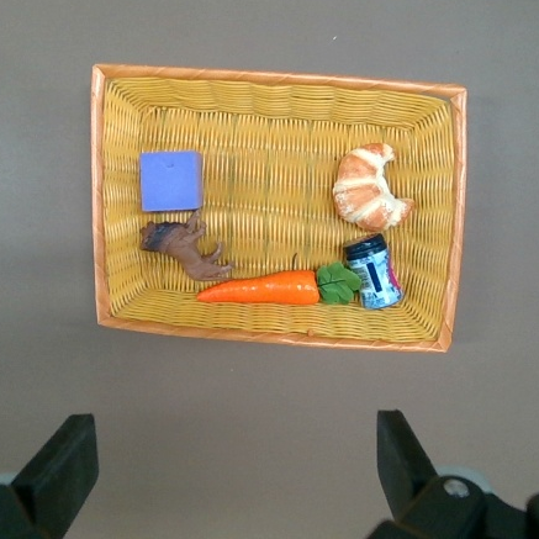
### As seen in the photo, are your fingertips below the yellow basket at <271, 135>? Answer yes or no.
Yes

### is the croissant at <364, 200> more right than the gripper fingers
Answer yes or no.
Yes

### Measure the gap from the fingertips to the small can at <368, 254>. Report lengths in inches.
Approx. 15.1 inches

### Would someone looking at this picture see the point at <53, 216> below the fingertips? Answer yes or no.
No

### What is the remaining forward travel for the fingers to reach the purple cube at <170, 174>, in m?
Approx. 0.355 metres

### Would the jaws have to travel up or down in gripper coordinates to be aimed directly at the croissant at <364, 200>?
Up

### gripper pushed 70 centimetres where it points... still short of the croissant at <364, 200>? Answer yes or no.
No

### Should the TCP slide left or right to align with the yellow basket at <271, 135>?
Right

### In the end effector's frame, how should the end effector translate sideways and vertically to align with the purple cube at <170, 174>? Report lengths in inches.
Left by 3.6 inches; up by 3.7 inches

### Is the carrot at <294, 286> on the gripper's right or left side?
Right

